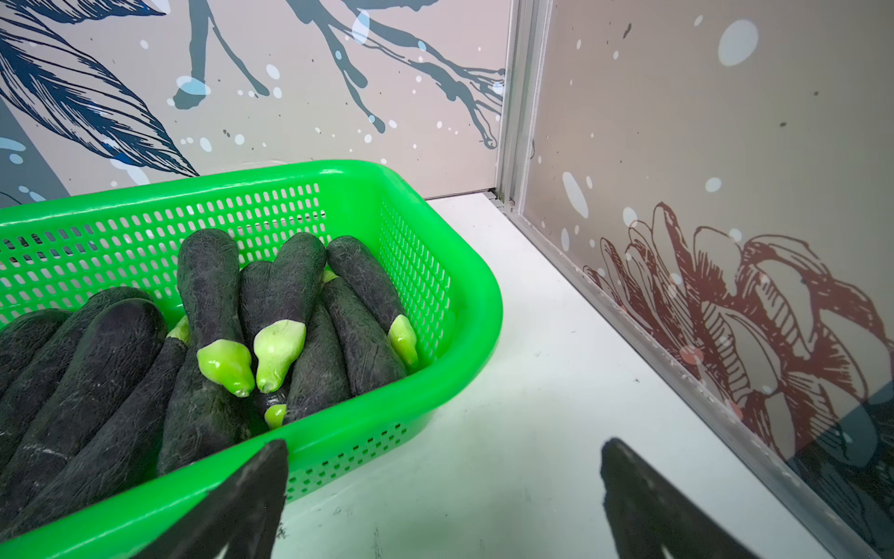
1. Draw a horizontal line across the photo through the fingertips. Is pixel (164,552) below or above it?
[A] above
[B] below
[B]
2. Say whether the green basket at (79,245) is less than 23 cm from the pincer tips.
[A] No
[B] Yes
[A]
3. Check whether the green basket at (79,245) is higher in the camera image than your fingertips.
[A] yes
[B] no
[A]
